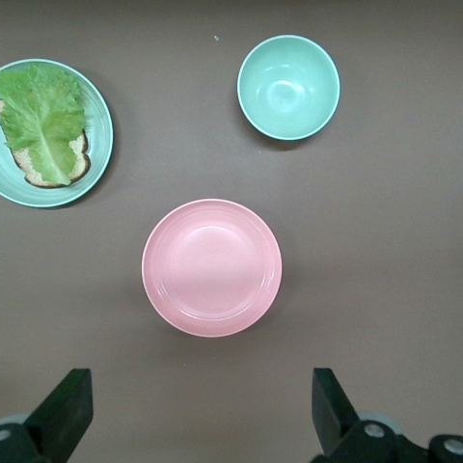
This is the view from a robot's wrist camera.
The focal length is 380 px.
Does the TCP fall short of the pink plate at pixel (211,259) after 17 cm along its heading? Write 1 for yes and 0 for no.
1
